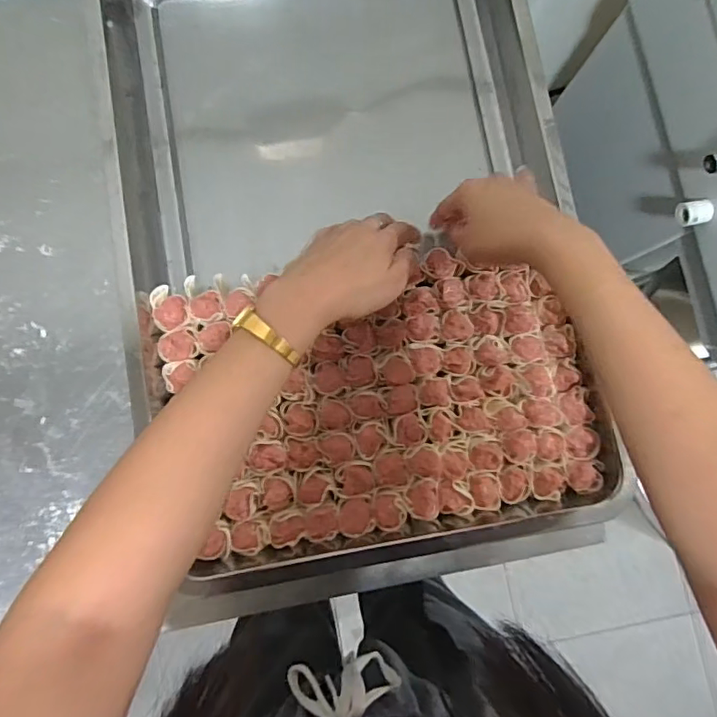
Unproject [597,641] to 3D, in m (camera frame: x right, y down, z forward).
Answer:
(0.523, 0.614, 1.221)

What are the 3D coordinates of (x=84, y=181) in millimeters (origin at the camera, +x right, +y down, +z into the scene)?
(-247, -161, 474)

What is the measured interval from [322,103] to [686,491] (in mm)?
453

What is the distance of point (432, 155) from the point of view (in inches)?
20.25

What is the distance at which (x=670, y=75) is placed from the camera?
0.53 meters

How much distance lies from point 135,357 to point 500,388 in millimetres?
304

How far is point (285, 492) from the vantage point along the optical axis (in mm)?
443

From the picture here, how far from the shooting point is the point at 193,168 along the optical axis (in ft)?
1.63

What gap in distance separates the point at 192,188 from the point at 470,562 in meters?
0.42

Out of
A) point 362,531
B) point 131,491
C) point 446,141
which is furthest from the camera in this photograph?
point 446,141

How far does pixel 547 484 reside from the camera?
17.82 inches

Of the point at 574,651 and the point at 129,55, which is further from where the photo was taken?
the point at 574,651

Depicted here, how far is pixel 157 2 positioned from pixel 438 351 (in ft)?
1.40

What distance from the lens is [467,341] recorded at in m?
0.46

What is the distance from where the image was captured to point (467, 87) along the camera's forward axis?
1.677ft

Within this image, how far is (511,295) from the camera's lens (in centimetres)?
46.0

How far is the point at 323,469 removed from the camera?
1.490ft

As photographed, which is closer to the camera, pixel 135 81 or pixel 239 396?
pixel 239 396

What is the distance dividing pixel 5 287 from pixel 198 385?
297 mm

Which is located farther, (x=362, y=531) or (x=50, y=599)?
(x=362, y=531)

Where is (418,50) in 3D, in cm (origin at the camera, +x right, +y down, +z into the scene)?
(6.0, -30.8, 51.7)

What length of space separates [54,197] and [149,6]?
0.685 ft

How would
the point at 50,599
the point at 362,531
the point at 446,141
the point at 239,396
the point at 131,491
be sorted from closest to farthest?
the point at 50,599, the point at 131,491, the point at 239,396, the point at 362,531, the point at 446,141
